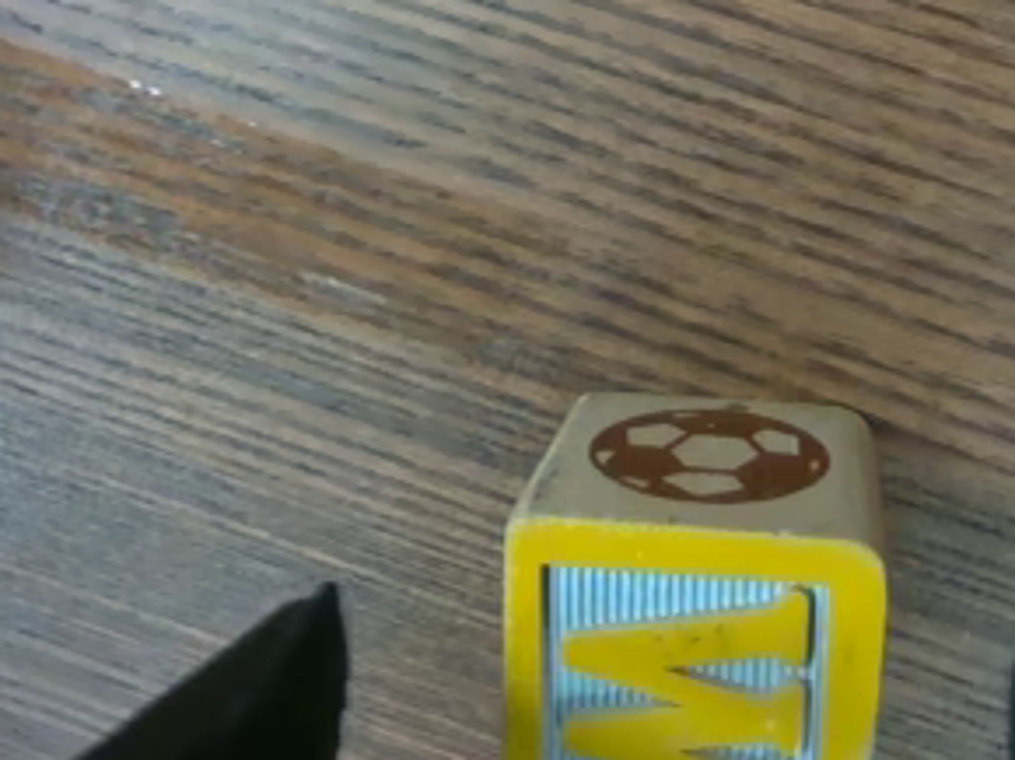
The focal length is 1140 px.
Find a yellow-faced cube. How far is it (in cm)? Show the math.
Pixel: (694, 555)
Edges: (506, 622), (883, 642)
Size in the image = √((883 − 506)² + (642 − 622)²) = 378 px
True size ≈ 2.8 cm
Depth = focal length × true size / size in the image = 1140 × 2.8 / 378 = 8.4 cm
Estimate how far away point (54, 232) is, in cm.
12.1
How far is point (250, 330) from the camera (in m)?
0.120
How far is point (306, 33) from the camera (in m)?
0.113
